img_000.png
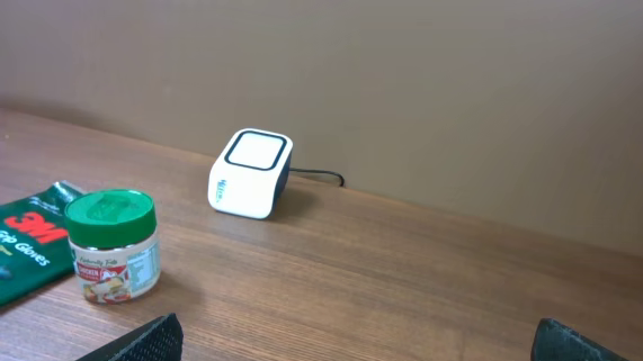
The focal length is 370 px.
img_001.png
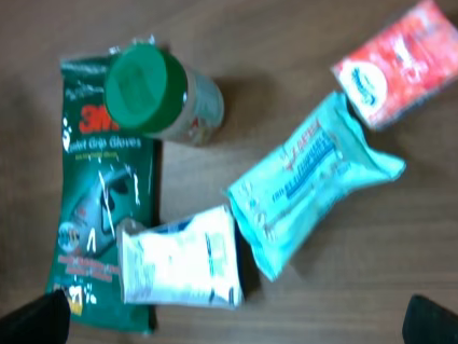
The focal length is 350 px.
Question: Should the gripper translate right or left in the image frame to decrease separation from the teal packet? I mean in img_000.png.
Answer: left

